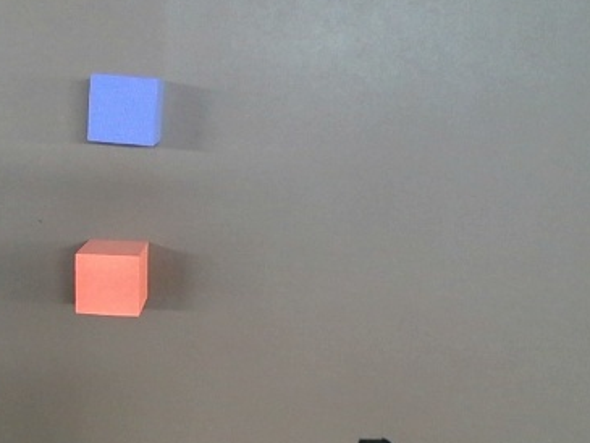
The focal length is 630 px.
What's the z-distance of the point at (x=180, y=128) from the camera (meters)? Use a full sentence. In camera coordinates, the point at (x=180, y=128) has a depth of 0.615 m.
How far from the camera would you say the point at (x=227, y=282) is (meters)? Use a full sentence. The depth of the point at (x=227, y=282) is 0.653 m.
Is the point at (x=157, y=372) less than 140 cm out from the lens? Yes
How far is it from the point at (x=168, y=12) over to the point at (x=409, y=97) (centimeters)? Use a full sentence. Measured point to point, the point at (x=168, y=12) and the point at (x=409, y=97) are 24.8 cm apart.
